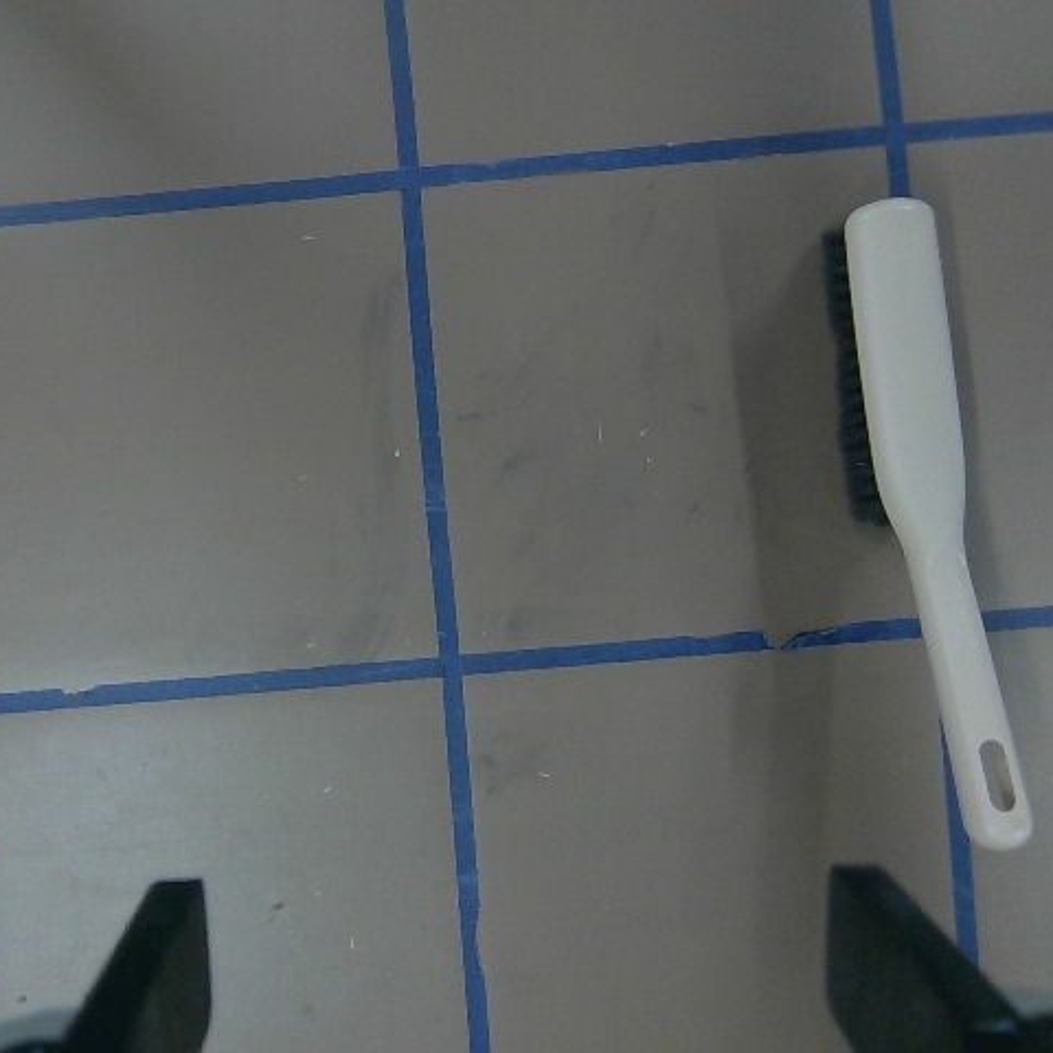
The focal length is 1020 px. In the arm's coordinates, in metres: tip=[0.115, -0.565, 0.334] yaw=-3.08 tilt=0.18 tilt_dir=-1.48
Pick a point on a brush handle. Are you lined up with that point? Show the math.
Brush handle: pixel (988, 777)
Where the gripper would land: (472, 698)
Error right in the picture: about 0.208 m
Error up in the picture: about -0.031 m
Picture right, in the arm's axes = (cos(yaw), sin(yaw)) = (cos(-3.08), sin(-3.08)) = (-0.998, -0.062)
Picture up, in the arm's axes = (-sin(yaw), cos(yaw)) = (0.062, -0.998)
Move = error right * picture right + error up * picture up = 0.208 * (-0.998, -0.062) + (-0.031) * (0.062, -0.998) = (-0.210, 0.018) m
Goal = tip + move = (0.115, -0.565) + (-0.210, 0.018) = (-0.095, -0.547) m
Length of the move = sqrt((-0.210)^2 + 0.018^2) = 0.211 m
Lined up (within 0.02 m)? 0.211 >= 0.02, so no
